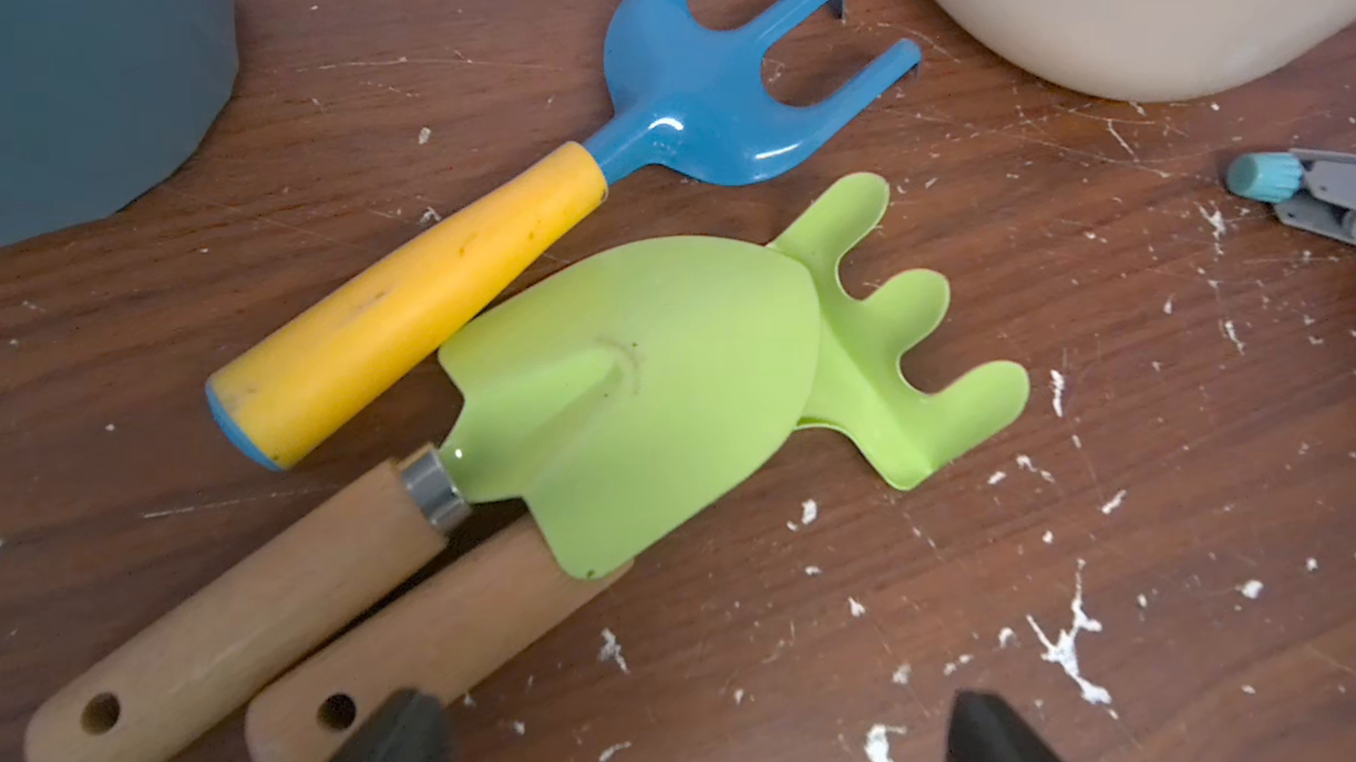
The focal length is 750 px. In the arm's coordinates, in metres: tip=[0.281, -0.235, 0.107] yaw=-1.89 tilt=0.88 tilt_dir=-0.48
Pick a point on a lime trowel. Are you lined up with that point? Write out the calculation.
Lime trowel: pixel (632, 380)
Going straight down, the gripper lands at: (613, 660)
Gap right in the picture ≈ -0.001 m
Gap up in the picture ≈ 0.057 m
Picture right, in the arm's axes = (cos(yaw), sin(yaw)) = (cos(-1.89), sin(-1.89)) = (-0.314, -0.949)
Picture up, in the arm's axes = (-sin(yaw), cos(yaw)) = (0.949, -0.314)
Move = gap right × picture right + gap up × picture up = -0.001 × (-0.314, -0.949) + 0.057 × (0.949, -0.314) = (0.054, -0.017) m
New position = tip + move = (0.281, -0.235) + (0.054, -0.017) = (0.335, -0.252) m
Distance to move = √(0.054² + (-0.017)²) = 0.057 m
Lined up (within 0.02 m)? 0.057 ≥ 0.02, so no
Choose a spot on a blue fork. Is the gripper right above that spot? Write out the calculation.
Blue fork: pixel (698, 117)
Going straight down, the gripper lands at: (613, 660)
Gap right in the picture ≈ 0.016 m
Gap up in the picture ≈ 0.127 m
Picture right, in the arm's axes = (cos(yaw), sin(yaw)) = (cos(-1.89), sin(-1.89)) = (-0.314, -0.949)
Picture up, in the arm's axes = (-sin(yaw), cos(yaw)) = (0.949, -0.314)
Move = gap right × picture right + gap up × picture up = 0.016 × (-0.314, -0.949) + 0.127 × (0.949, -0.314) = (0.115, -0.055) m
New position = tip + move = (0.281, -0.235) + (0.115, -0.055) = (0.396, -0.290) m
Distance to move = √(0.115² + (-0.055)²) = 0.127 m
Lined up (within 0.02 m)? 0.127 ≥ 0.02, so no
